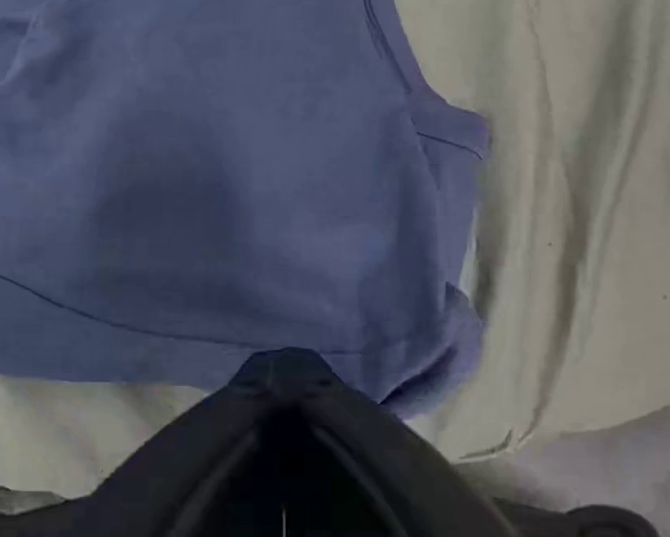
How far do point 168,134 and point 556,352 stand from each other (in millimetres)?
183

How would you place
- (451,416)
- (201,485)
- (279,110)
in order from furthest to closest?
(279,110) → (451,416) → (201,485)

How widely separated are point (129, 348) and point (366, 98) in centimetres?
14.2

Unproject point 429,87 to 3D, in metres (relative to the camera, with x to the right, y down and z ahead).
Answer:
(0.044, -0.079, 0.194)

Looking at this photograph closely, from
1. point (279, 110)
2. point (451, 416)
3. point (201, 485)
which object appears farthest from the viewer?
point (279, 110)

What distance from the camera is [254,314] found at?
0.559 ft

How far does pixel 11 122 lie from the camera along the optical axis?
0.186 meters

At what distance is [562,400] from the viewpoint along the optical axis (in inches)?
6.64

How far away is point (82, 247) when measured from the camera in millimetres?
174

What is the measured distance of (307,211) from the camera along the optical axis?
6.98 inches

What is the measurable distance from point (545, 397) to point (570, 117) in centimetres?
12.3

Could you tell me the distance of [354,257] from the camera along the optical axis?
6.82 inches

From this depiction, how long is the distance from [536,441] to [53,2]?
0.335 meters

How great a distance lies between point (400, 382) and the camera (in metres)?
0.162

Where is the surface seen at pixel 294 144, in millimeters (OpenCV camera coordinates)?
(-16, -50, 184)

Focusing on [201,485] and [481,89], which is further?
[481,89]

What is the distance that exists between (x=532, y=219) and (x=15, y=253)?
8.72 inches

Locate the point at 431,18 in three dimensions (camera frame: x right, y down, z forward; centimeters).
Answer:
(5.2, -12.3, 20.8)

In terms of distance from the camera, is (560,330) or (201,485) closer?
(201,485)

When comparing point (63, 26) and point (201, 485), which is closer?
point (201, 485)

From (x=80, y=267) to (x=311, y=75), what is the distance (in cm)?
13.1

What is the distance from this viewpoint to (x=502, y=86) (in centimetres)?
19.6

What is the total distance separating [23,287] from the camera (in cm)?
17.2
